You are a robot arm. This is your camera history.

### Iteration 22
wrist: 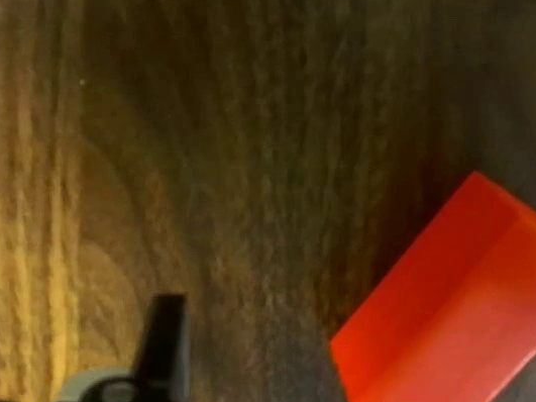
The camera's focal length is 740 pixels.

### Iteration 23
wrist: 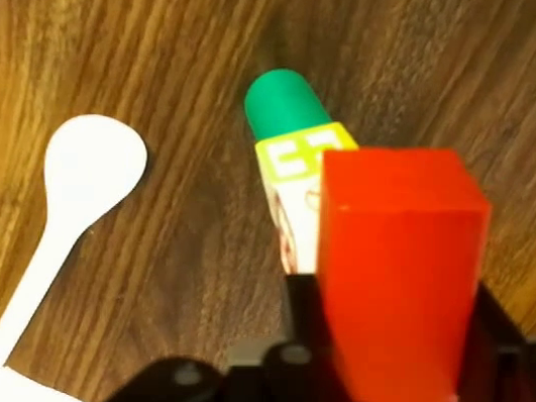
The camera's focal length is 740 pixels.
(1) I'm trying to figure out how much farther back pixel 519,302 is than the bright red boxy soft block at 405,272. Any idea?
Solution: 0.250 meters.
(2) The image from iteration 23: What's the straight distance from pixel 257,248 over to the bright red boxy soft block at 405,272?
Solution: 0.199 meters.
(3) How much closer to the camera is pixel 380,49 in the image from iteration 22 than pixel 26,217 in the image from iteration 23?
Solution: 0.141 meters.
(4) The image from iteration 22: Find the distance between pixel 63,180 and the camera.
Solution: 0.169 meters.
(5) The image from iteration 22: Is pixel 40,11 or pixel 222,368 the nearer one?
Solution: Pixel 40,11.
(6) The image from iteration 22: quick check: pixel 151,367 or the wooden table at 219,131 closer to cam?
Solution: Pixel 151,367.
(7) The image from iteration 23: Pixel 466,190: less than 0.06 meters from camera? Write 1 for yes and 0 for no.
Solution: 0
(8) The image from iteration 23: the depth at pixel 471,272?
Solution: 0.146 meters.
